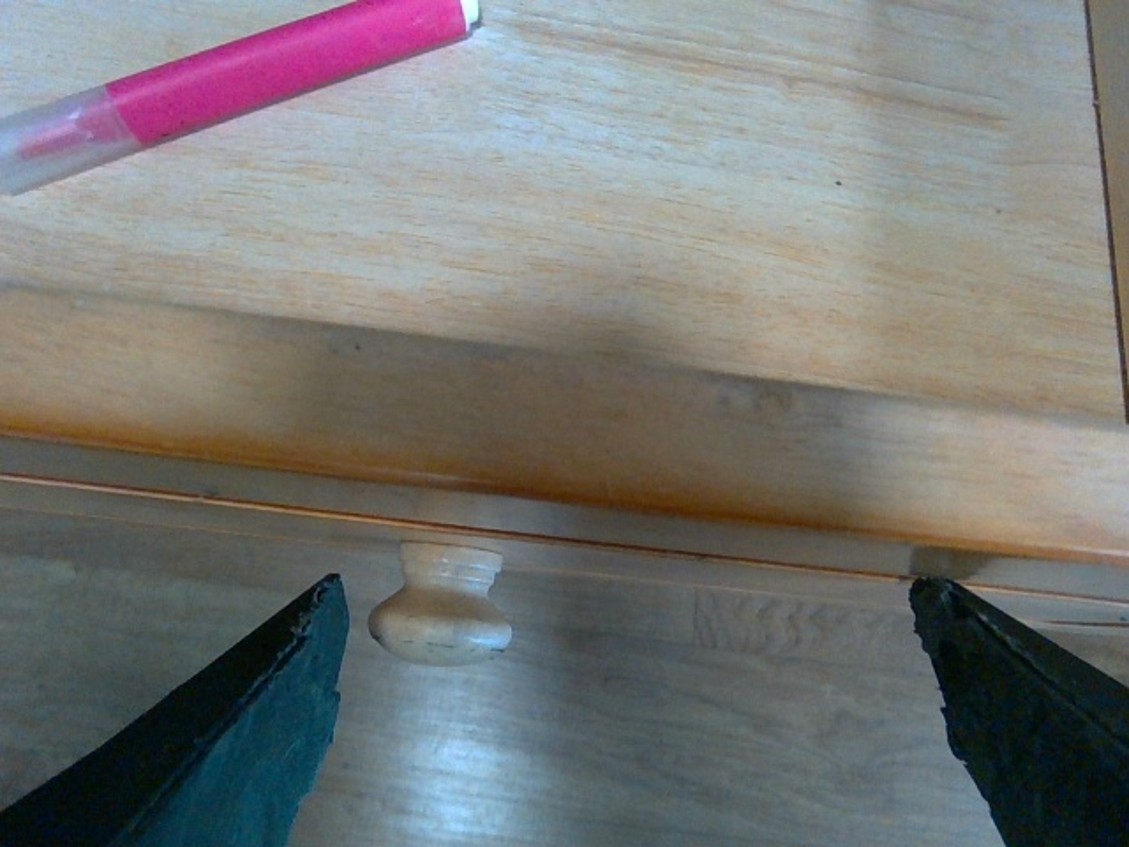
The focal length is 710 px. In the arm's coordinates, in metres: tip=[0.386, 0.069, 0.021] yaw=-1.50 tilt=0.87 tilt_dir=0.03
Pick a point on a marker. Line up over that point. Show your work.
Marker: pixel (267, 67)
Where the gripper would land: (544, 661)
Gap right in the picture ≈ -0.076 m
Gap up in the picture ≈ 0.119 m
Picture right, in the arm's axes = (cos(yaw), sin(yaw)) = (cos(-1.50), sin(-1.50)) = (0.071, -0.997)
Picture up, in the arm's axes = (-sin(yaw), cos(yaw)) = (0.997, 0.071)
Move = gap right × picture right + gap up × picture up = -0.076 × (0.071, -0.997) + 0.119 × (0.997, 0.071) = (0.113, 0.084) m
Target = tip + move = (0.386, 0.069) + (0.113, 0.084) = (0.499, 0.153) m
Length of the move = √(0.113² + 0.084²) = 0.141 m
Lined up before the move (within 0.02 m)? 0.141 ≥ 0.02, so no
